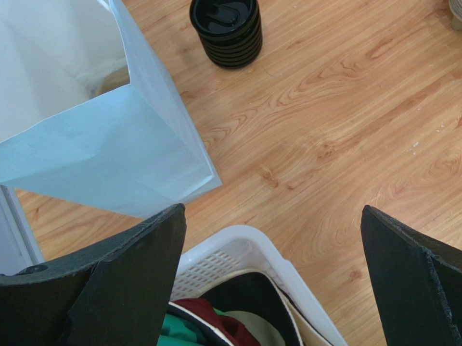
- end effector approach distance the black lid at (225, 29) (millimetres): 328
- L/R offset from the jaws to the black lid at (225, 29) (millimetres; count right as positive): -66
